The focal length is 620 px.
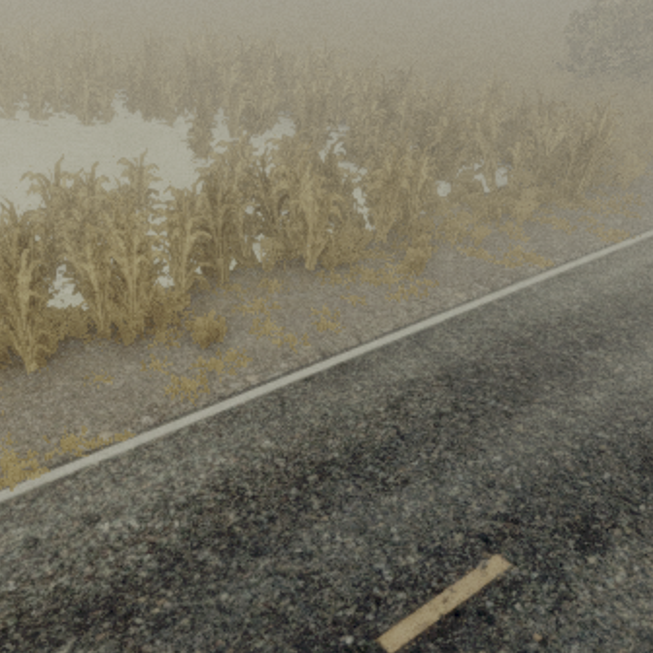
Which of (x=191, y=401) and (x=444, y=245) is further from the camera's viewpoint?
(x=444, y=245)

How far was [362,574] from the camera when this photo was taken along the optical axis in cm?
611

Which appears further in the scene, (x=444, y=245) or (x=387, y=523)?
(x=444, y=245)

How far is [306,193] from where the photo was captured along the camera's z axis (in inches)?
458

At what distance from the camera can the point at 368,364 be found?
938cm

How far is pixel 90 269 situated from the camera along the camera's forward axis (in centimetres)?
855

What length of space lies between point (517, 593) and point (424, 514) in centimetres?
119

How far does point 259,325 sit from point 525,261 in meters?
5.99

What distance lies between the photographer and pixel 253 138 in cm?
1927

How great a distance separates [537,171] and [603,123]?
1621 millimetres

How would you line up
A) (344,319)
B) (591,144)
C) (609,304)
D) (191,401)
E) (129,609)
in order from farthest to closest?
1. (591,144)
2. (609,304)
3. (344,319)
4. (191,401)
5. (129,609)

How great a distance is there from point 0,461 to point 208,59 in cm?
1654

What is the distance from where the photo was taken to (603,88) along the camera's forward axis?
27453 millimetres

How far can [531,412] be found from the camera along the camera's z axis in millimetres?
8851

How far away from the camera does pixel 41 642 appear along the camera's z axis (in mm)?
4835

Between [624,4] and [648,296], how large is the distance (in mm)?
18801

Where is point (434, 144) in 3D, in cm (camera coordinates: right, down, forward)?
(252, -445, 1722)

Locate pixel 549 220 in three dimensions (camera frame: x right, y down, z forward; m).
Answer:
(4.72, -2.20, 15.31)

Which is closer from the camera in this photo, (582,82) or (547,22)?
(582,82)

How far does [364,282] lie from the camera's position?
11.9m

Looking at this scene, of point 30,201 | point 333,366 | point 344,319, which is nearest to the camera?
point 333,366

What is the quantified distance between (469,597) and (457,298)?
6.51 meters

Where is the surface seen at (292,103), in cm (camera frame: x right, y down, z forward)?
(-119, -641, 1938)
